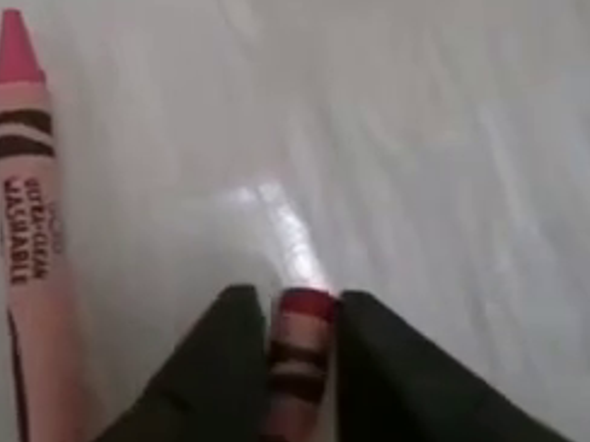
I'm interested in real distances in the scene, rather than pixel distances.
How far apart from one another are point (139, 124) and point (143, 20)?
0.015 meters

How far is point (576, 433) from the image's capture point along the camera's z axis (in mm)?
106

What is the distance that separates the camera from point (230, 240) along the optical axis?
0.329 feet

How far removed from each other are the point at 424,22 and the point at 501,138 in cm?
2.0

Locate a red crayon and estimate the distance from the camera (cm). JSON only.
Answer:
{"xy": [291, 390], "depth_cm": 9.5}

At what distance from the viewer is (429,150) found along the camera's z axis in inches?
4.27

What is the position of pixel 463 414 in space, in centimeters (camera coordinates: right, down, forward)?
(1.5, 1.7, 7.2)

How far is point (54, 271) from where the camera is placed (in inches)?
3.74

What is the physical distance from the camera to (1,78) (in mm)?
97

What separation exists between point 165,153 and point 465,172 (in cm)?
4.1

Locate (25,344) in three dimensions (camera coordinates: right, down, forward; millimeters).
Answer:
(-33, 15, 93)

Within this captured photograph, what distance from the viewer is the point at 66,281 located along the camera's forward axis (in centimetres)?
9.6

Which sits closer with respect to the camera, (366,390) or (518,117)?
(366,390)

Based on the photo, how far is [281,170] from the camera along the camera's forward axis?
104 millimetres

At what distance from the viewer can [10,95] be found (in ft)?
0.317

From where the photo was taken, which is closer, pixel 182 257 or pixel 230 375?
pixel 230 375

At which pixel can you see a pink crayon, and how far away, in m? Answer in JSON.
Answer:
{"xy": [25, 228], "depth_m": 0.095}

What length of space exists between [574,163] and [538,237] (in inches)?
0.48
